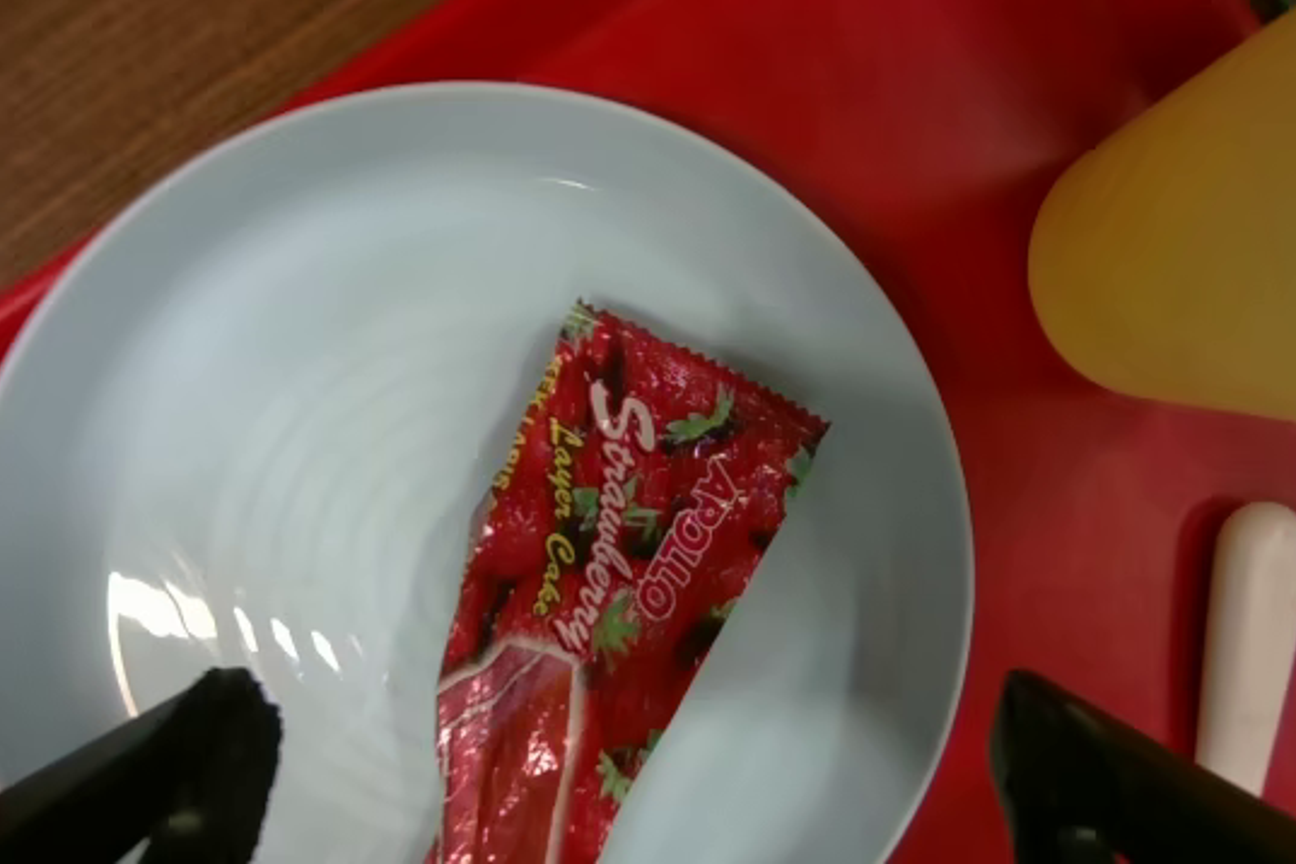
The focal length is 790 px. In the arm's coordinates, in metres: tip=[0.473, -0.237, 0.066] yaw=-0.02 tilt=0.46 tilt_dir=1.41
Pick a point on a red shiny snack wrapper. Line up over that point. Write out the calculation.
Red shiny snack wrapper: pixel (645, 486)
Where the gripper would land: (609, 607)
Error right in the image ≈ 0.007 m
Error up in the image ≈ 0.022 m
Image right, in the arm's axes = (cos(yaw), sin(yaw)) = (cos(-0.02), sin(-0.02)) = (1.000, -0.020)
Image up, in the arm's axes = (-sin(yaw), cos(yaw)) = (0.020, 1.000)
Move = error right × image right + error up × image up = 0.007 × (1.000, -0.020) + 0.022 × (0.020, 1.000) = (0.007, 0.022) m
Target = tip + move = (0.473, -0.237) + (0.007, 0.022) = (0.480, -0.215) m
Distance to move = √(0.007² + 0.022²) = 0.023 m
Lined up to begin with (within 0.02 m)? 0.023 ≥ 0.02, so no
